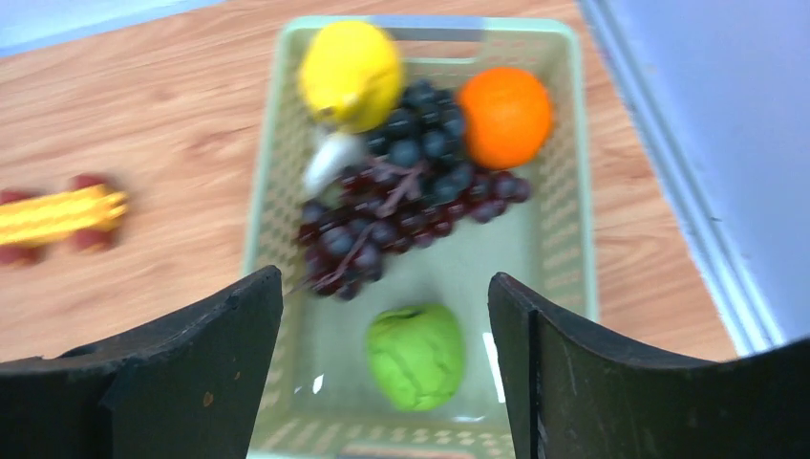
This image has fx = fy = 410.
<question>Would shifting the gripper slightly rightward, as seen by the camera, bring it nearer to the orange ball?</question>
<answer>Yes.</answer>
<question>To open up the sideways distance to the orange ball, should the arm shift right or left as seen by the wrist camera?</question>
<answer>Left.</answer>
